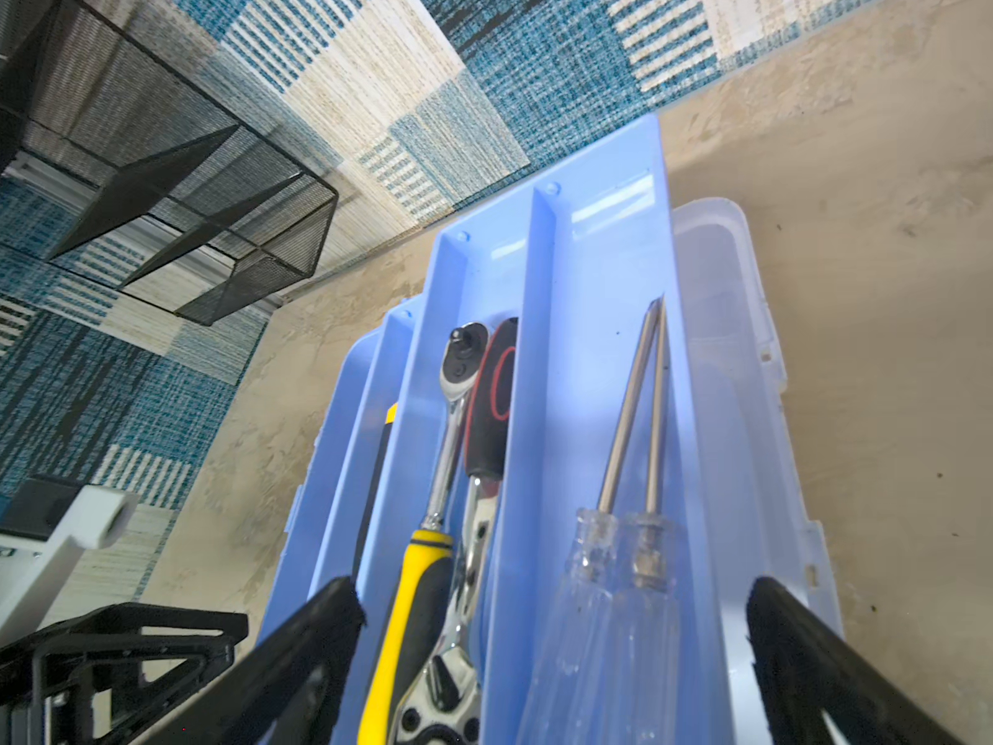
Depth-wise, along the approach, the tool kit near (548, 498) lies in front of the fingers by 5 cm.
